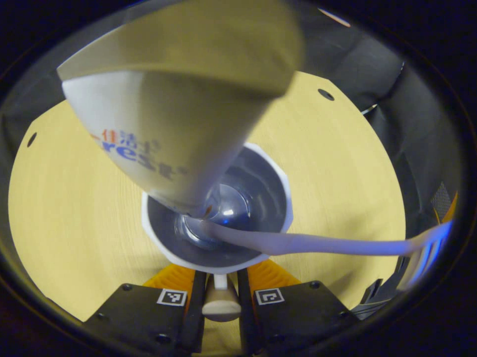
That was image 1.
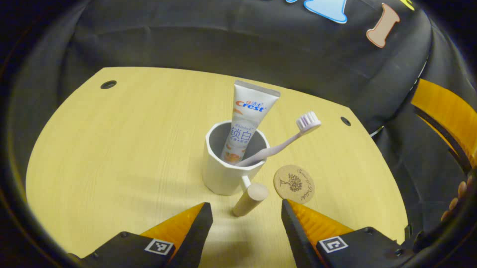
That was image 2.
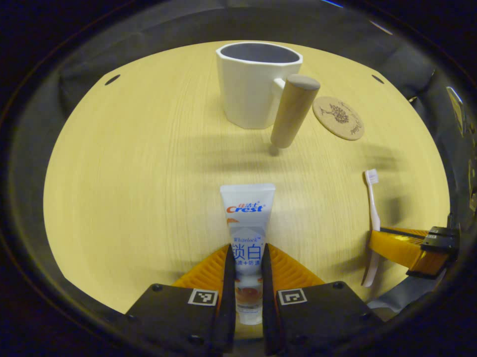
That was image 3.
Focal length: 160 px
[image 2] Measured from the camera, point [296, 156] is 321 millimetres away.
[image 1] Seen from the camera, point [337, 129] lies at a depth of 255 millimetres.
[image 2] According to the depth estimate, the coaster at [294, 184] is 268 millimetres from the camera.
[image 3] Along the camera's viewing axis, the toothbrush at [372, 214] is 144 millimetres out.
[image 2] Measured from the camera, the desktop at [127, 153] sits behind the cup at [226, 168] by 71 millimetres.
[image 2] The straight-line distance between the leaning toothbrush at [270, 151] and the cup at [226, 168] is 48 millimetres.
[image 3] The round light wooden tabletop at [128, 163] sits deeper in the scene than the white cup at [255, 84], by 65 millimetres.
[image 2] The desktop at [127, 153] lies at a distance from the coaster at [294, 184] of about 309 millimetres.
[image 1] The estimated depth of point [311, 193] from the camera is 187 millimetres.
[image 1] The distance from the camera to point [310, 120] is 239 millimetres.
